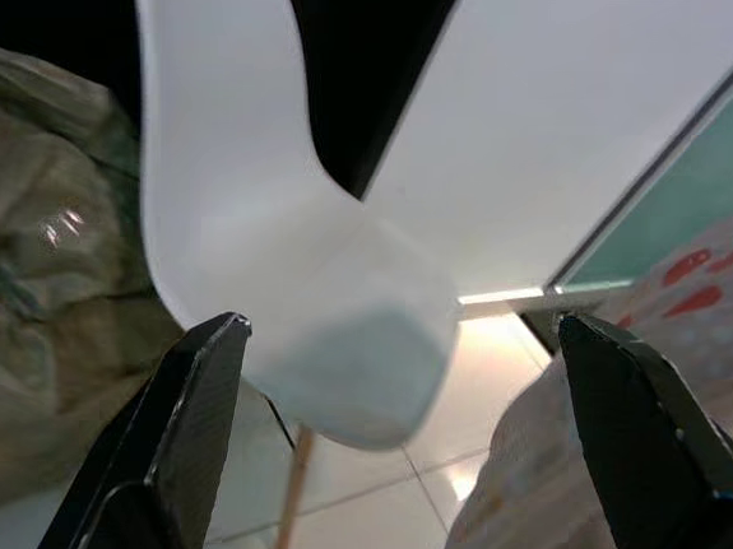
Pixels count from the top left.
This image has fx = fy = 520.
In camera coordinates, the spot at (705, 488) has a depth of 6.7 centimetres.
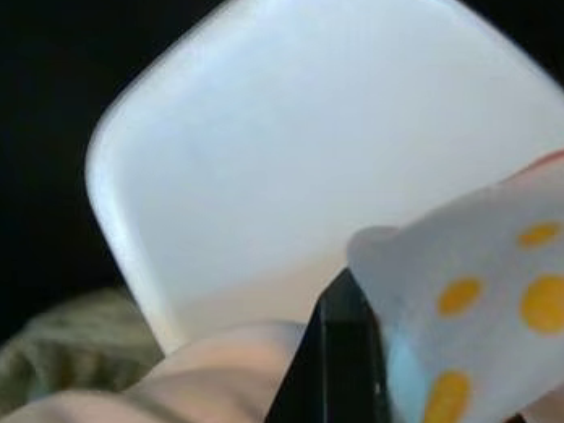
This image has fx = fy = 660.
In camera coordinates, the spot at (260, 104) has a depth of 46.2 centimetres.
